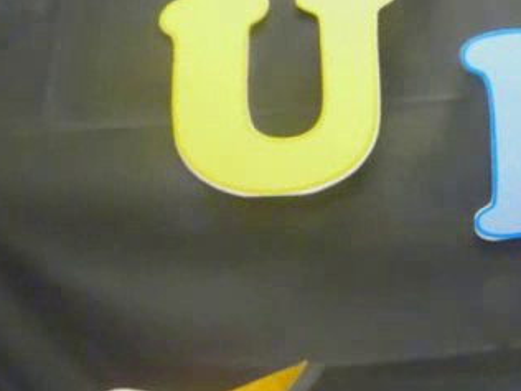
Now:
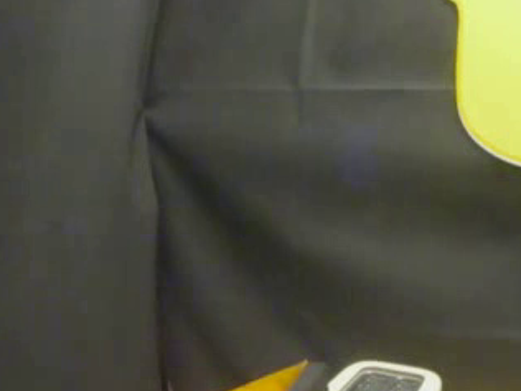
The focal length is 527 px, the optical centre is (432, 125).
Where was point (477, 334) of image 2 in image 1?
[229, 362]
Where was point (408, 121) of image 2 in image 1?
[141, 156]
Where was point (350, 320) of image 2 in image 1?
[118, 351]
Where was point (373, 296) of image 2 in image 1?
[131, 331]
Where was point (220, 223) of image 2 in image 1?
[0, 266]
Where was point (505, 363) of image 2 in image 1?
out of view
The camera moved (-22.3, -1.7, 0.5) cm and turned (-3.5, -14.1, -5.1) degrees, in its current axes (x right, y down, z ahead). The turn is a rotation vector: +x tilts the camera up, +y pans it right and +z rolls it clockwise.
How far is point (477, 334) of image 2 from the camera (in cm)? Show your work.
Same point in image 1: (229, 362)
Lens distortion: too large to triangulate
Depth ≈ 73.6 cm
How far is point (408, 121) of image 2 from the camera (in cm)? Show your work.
Same point in image 1: (141, 156)
Lens distortion: too large to triangulate
Depth ≈ 76.6 cm
